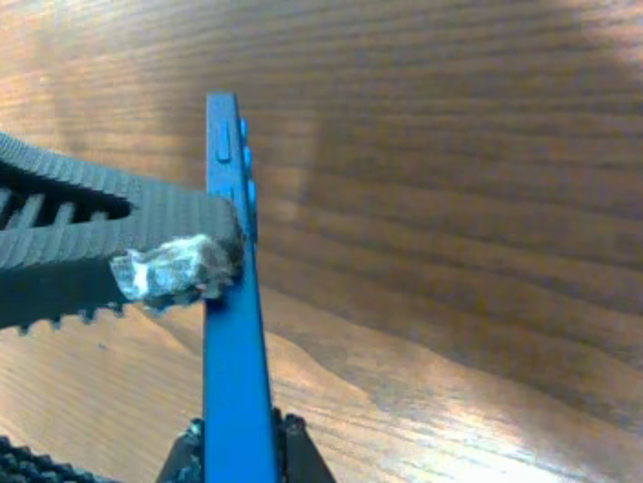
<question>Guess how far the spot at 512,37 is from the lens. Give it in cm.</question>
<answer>Roughly 18.5 centimeters.</answer>
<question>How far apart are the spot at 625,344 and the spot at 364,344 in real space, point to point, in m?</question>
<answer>Just about 0.071 meters.</answer>
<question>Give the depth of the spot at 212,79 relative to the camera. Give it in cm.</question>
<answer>Roughly 25.7 centimeters from the viewpoint.</answer>
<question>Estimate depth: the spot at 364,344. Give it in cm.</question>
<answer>19.2 centimeters, roughly.</answer>
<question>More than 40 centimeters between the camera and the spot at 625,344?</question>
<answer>No.</answer>
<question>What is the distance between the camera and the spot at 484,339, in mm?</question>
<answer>About 171 millimeters.</answer>
